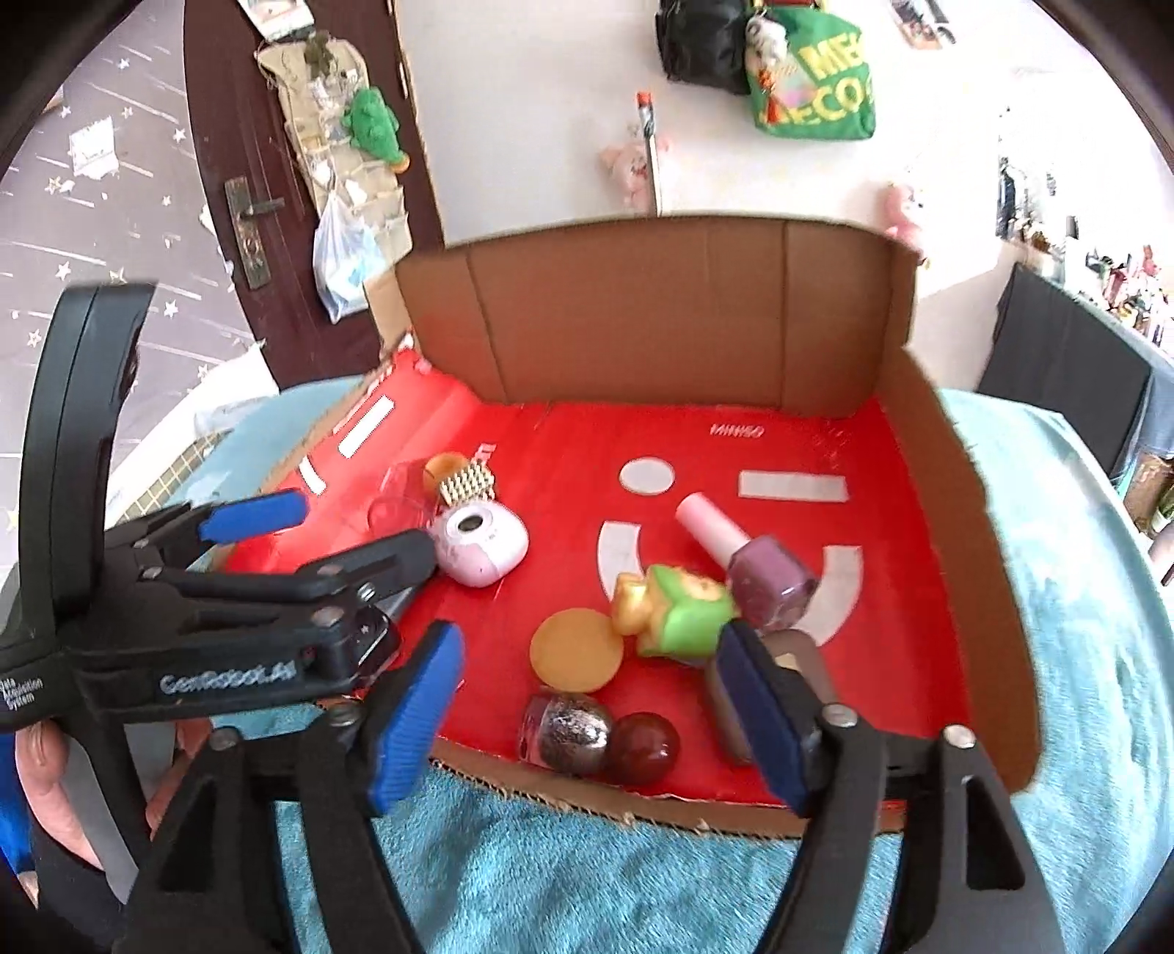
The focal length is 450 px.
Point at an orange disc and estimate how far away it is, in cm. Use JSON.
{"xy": [577, 650], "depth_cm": 17.4}
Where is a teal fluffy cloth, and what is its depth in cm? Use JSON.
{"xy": [551, 867], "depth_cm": 12.8}
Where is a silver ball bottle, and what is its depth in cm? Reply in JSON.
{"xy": [569, 731], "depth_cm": 14.2}
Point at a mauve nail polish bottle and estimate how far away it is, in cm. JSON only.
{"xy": [749, 562], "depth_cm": 17.4}
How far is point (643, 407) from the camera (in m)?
0.320
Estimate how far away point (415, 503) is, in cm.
26.8
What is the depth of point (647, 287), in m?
0.260
